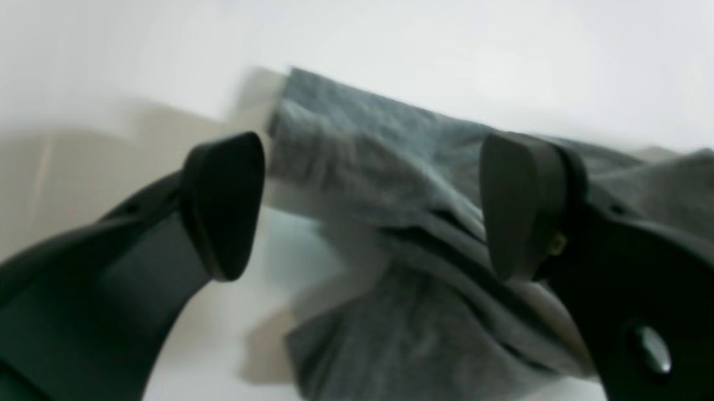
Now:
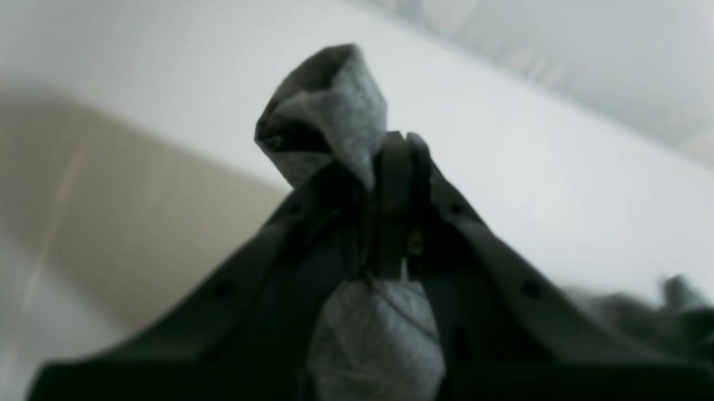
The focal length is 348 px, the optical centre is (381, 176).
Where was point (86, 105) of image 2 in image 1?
out of view
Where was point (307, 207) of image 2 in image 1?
on the gripper
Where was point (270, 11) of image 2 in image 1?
out of view
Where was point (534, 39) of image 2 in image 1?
out of view
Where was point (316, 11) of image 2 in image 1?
out of view
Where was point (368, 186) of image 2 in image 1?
moved
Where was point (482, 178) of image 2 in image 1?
[481, 8]
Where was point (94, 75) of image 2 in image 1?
out of view
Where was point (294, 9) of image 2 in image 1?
out of view
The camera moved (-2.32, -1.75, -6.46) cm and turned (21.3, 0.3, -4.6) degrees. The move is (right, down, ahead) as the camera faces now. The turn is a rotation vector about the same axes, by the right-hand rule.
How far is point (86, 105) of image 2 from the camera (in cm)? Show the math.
Match in image 1: out of view, so can't triangulate
Depth ≈ 22.5 cm
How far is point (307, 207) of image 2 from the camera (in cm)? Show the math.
Match in image 1: it moves with the camera, so can't triangulate
Depth ≈ 8.8 cm
